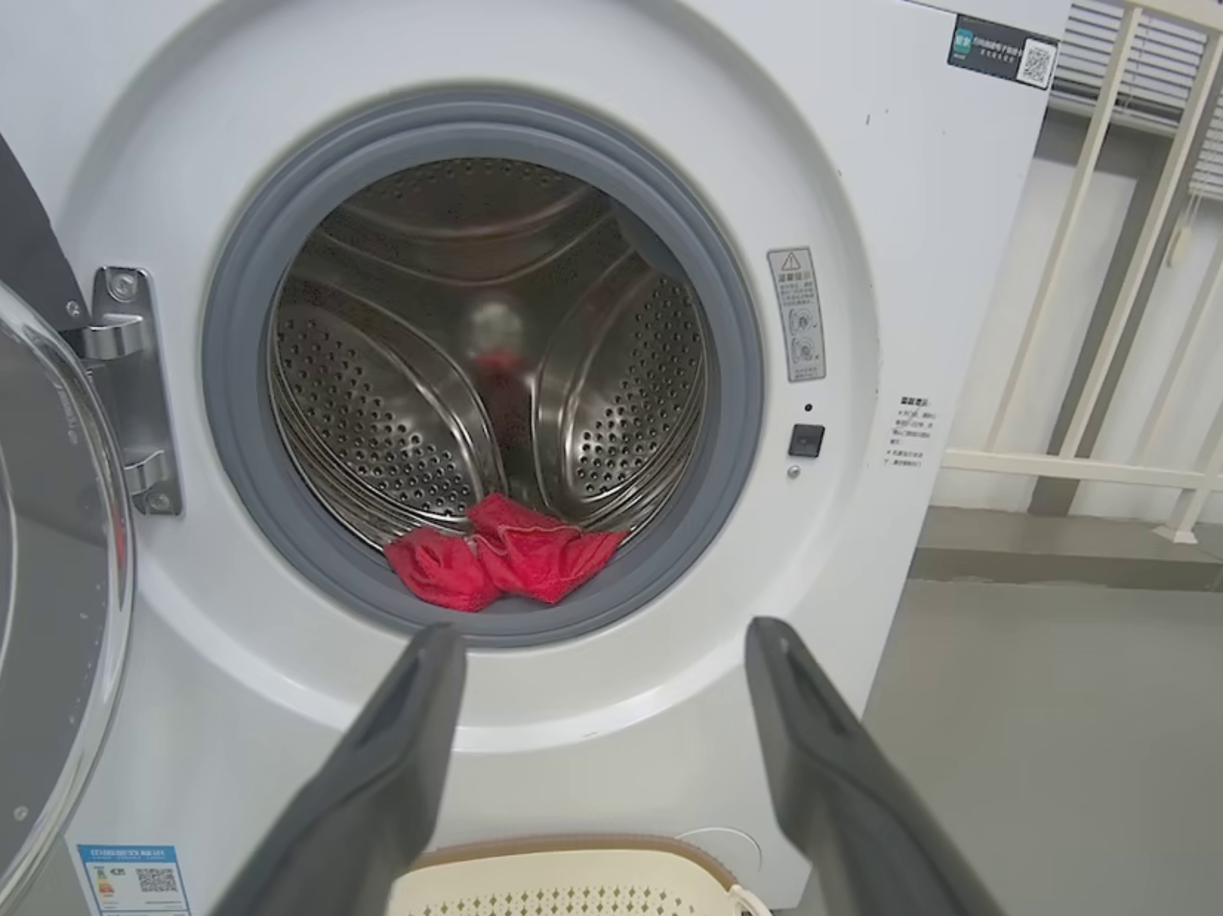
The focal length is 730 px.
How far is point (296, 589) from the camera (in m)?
0.463
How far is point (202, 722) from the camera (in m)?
0.467
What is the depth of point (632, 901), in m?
0.564
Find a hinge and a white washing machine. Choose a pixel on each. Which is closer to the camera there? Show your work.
Hinge: pixel (123, 335), depth ≈ 36.6 cm
White washing machine: pixel (550, 253), depth ≈ 70.5 cm
Comparison: 36.6 < 70.5
Closer: hinge
